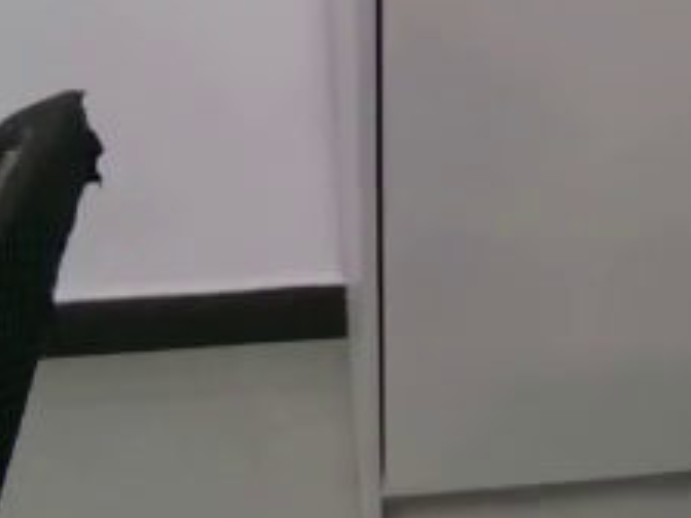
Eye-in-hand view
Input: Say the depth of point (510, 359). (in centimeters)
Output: ~51.5 centimeters
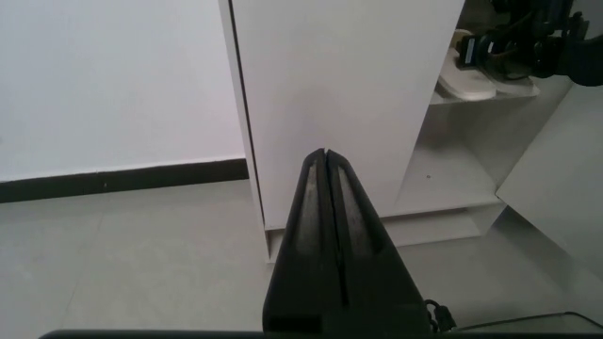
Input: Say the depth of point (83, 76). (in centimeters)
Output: ~46.2 centimeters
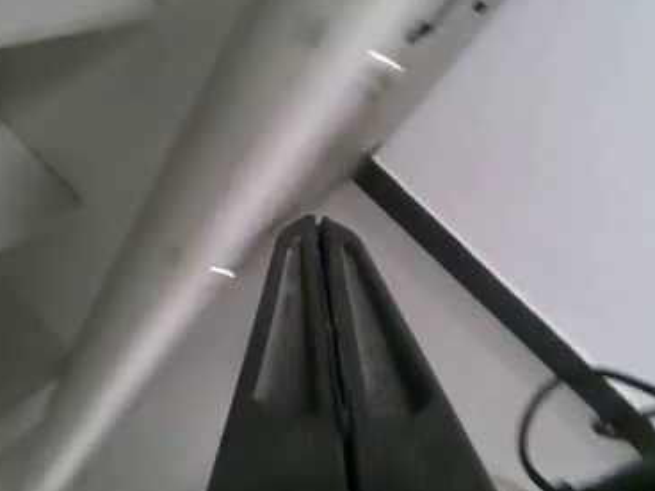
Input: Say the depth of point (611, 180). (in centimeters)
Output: ~106.5 centimeters
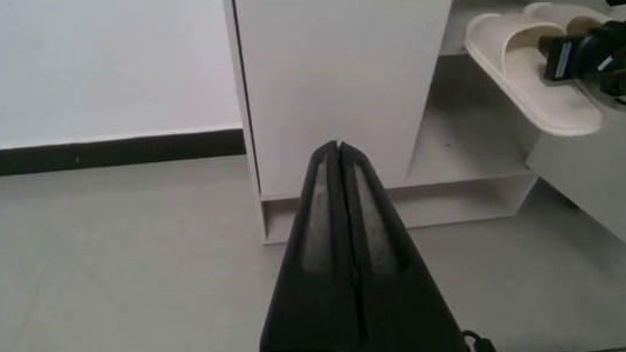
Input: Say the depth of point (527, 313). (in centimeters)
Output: ~54.6 centimeters
